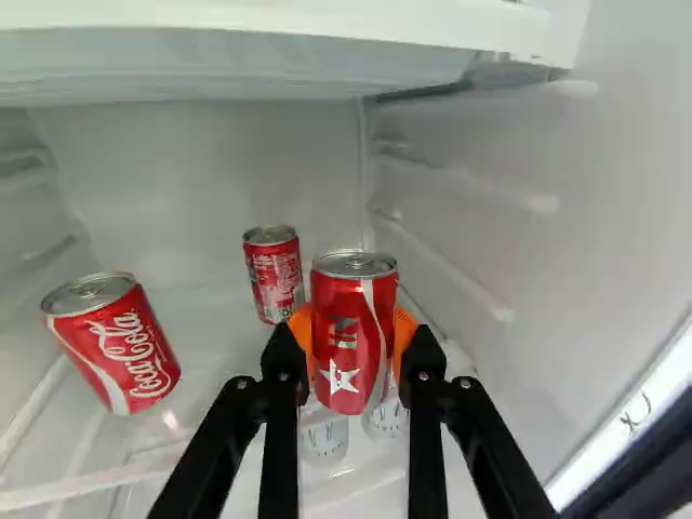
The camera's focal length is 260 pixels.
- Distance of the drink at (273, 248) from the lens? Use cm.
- 25.2 cm
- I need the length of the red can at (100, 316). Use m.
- 0.110 m
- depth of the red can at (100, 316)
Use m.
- 0.164 m
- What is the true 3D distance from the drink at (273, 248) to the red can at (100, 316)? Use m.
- 0.133 m
